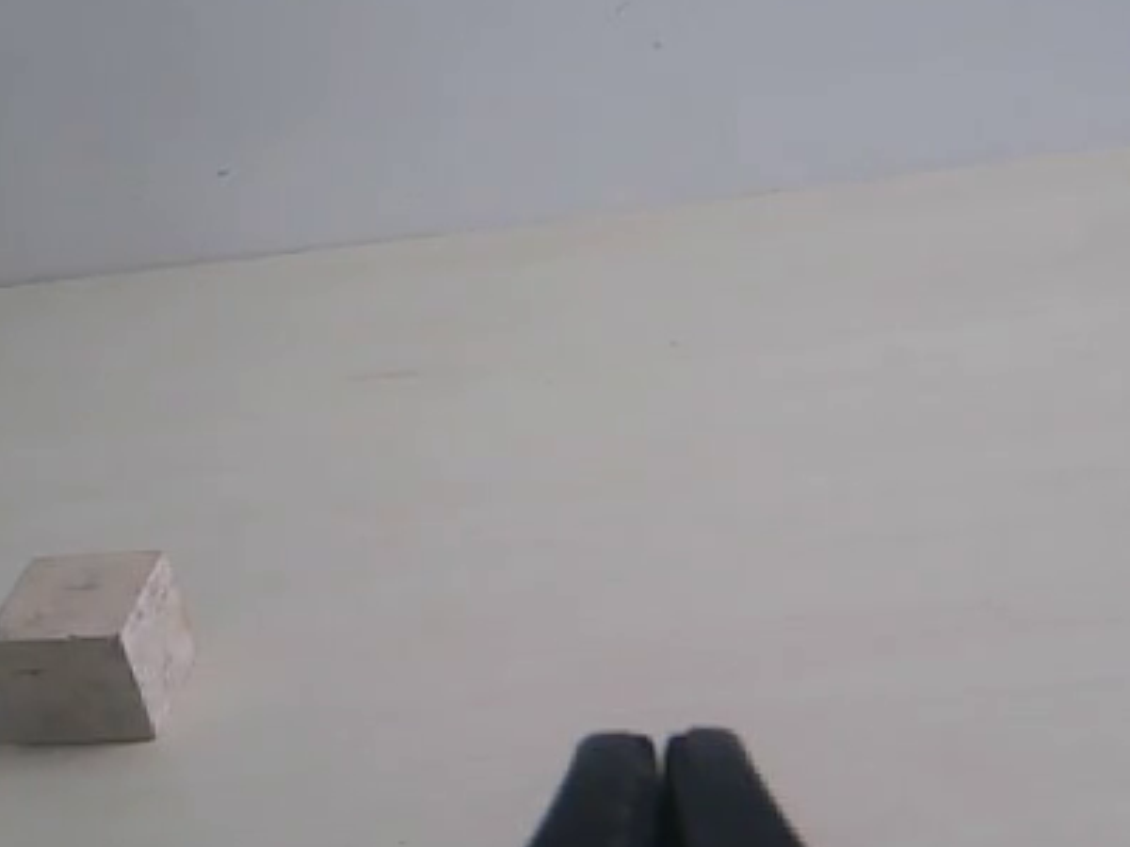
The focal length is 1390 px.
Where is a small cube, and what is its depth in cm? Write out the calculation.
Position in the image: (86, 650)
Opposite edges: (86, 554), (86, 741)
Size in the image = 741 − 554 = 187 px
Physical size ≈ 5.2 cm
Depth = focal length × physical size / size in the image = 1390 × 5.2 / 187 = 38.7 cm
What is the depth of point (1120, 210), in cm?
63.4
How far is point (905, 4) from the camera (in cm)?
64.3
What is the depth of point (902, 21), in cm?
64.7
